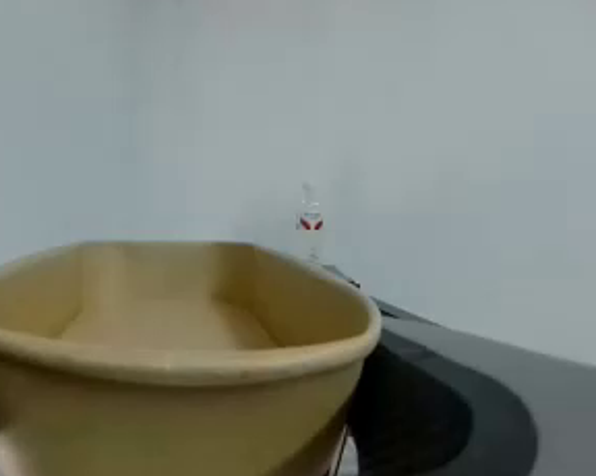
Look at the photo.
How much distance separates the camera from the surface at <452, 104>? (in cm) Tell me briefly.

99.3 centimeters from the camera.

please estimate depth for the surface at <210, 83>
(in cm) Tell me briefly.

Looks like 97.6 centimeters.

Of the surface at <220, 61> and the surface at <313, 251>, which has the smaller depth? Answer in a sentence.

The surface at <313, 251> sits closer.

Give me the depth of the surface at <164, 79>. (in cm) Answer in a sentence.

The surface at <164, 79> sits about 93.2 centimeters away.

Please estimate how far the surface at <164, 79> lies from the surface at <313, 251>. (in cm) Tell me briefly.

Around 77.5 centimeters.

